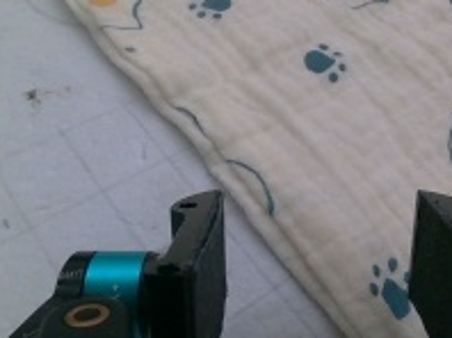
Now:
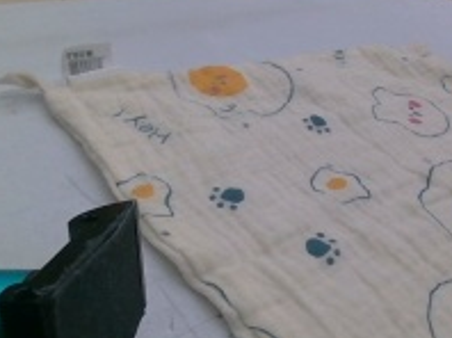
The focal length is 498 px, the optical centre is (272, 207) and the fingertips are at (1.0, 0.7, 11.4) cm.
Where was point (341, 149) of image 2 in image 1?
out of view
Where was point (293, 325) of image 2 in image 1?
[281, 156]
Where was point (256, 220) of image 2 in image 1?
[245, 31]
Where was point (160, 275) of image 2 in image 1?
[128, 98]
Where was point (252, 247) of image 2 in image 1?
[237, 64]
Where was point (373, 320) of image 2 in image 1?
[381, 149]
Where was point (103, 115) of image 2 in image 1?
out of view
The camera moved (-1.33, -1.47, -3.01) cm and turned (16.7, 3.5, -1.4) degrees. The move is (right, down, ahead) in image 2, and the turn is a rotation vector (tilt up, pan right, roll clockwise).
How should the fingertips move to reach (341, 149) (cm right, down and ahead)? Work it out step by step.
Match in image 1: out of view, so can't triangulate
Depth by eye ≈ 26.9 cm
Right of the camera = (x - centre x) · depth / focal length = (341 - 272) · 26.9 / 498 = 3.7 cm
Down from the camera = (y - centre y) · depth / focal length = (149 - 207) · 26.9 / 498 = -3.1 cm
Offset = (right, down, depth) - fingertips = (3.7, -3.1, 26.9) - (1.0, 0.7, 11.4) = (2.7, -3.8, 15.5) cm
Is that point where the fingertips would close? no
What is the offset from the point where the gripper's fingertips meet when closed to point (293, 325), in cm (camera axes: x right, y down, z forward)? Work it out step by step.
Match in image 1: (281, 156)
Lens distortion: small
Corrected for the turn = (281, 156) rotated by (-16.7, -3.5, 1.4) degrees = (250, 302)
Disparity in x = 250 - 293 = -43 px
Pixels from centre = 250 - 272 = -22 px
Depth = (focal length · move right - pixels from centre · move ahead) / disparity = (498 · (-1.33) - (-22) · (-3.01)) / (-43) = (-662.34 - 66.22) / (-43) = -728.56 / (-43) = 16.9 cm
Right of the camera = (x - centre x) · depth / focal length = (293 - 272) · 16.9 / 498 = 0.7 cm
Down from the camera = (y - centre y) · depth / focal length = (325 - 207) · 16.9 / 498 = 4.0 cm
Offset = (right, down, depth) - fingertips = (0.7, 4.0, 16.9) - (1.0, 0.7, 11.4) = (-0.3, 3.3, 5.5) cm
Is that point where the fingertips would close? no
